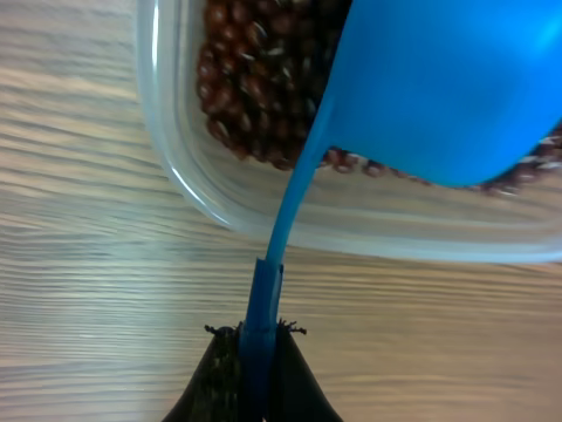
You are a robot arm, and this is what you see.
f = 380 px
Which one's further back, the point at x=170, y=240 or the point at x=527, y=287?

point at x=527, y=287

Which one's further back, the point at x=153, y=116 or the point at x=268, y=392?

point at x=153, y=116

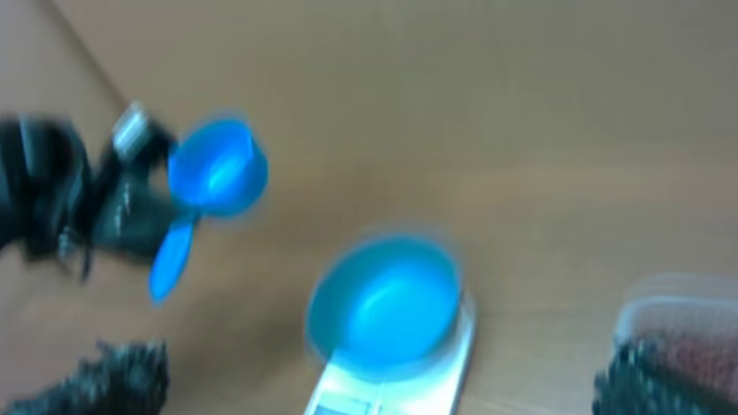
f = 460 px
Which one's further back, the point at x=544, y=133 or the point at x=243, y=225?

point at x=243, y=225

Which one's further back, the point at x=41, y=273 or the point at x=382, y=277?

point at x=41, y=273

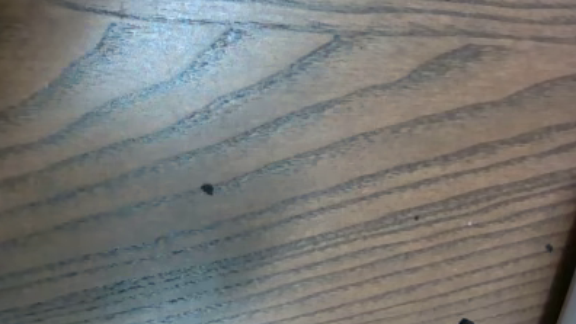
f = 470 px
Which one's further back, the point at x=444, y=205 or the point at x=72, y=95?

point at x=444, y=205

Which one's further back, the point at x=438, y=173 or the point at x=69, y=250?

point at x=438, y=173

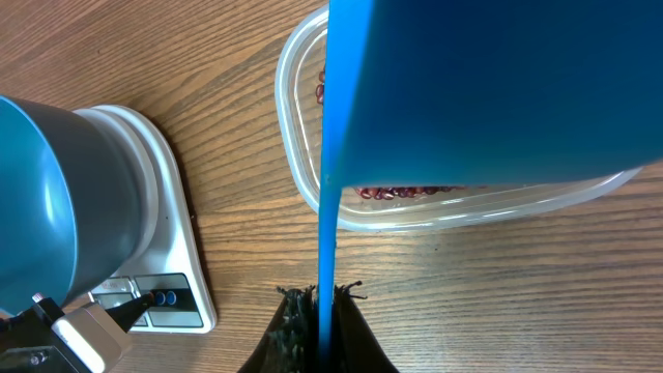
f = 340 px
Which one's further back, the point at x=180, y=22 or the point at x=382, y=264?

point at x=180, y=22

